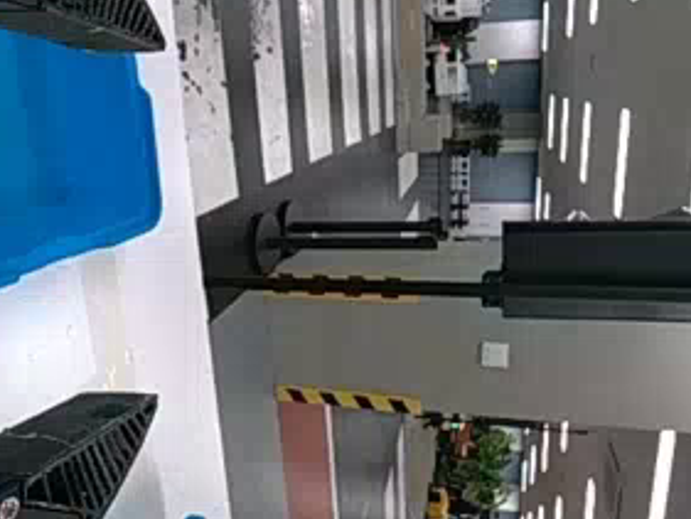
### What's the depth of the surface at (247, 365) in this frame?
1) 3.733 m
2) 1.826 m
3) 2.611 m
3) 2.611 m

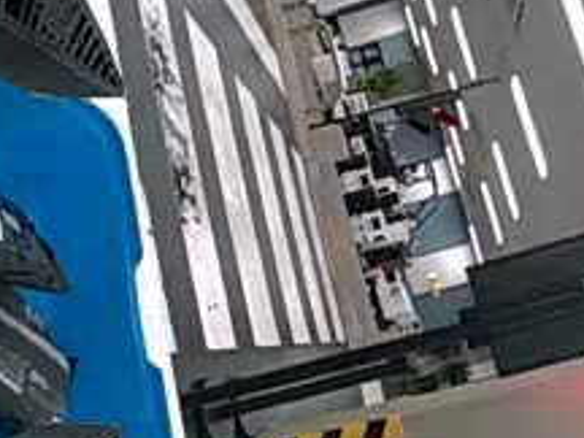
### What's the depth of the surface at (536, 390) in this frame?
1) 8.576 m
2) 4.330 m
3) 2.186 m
3) 2.186 m

